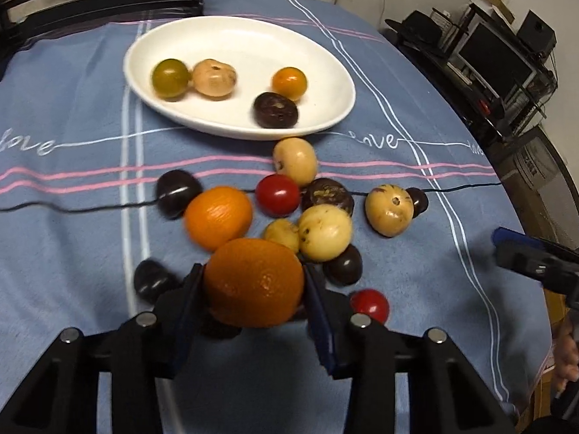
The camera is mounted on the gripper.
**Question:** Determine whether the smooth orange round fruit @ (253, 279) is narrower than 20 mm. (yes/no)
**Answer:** No.

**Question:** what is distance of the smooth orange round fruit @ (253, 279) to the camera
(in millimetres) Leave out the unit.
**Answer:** 100

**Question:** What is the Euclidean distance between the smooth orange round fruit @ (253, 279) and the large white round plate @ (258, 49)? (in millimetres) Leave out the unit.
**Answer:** 322

